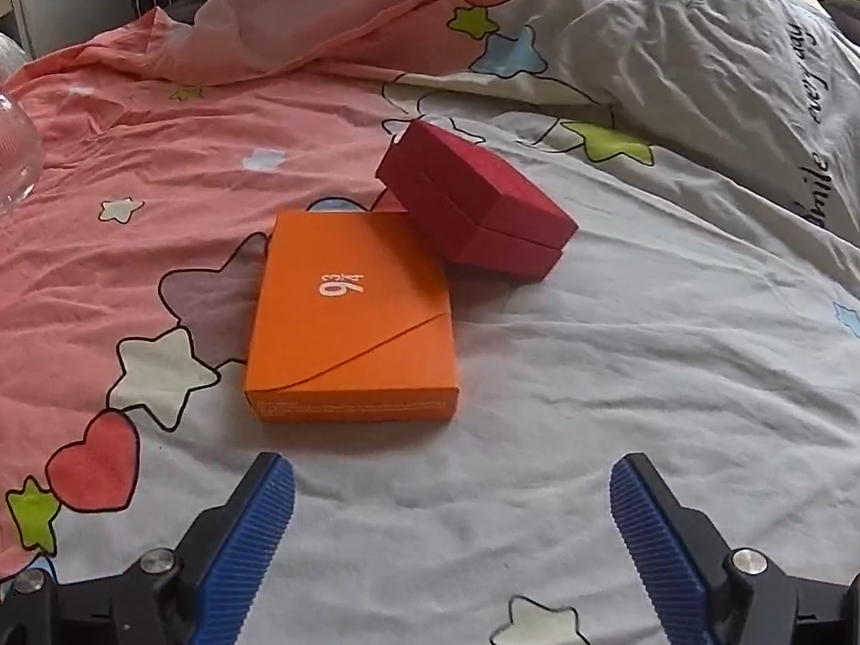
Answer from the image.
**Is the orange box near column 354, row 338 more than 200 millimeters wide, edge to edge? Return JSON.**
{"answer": false}

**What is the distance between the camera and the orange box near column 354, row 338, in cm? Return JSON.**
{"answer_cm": 17.8}

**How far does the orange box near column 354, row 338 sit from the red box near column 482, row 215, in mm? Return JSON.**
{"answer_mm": 66}

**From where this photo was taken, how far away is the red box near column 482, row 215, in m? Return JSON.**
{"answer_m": 0.180}

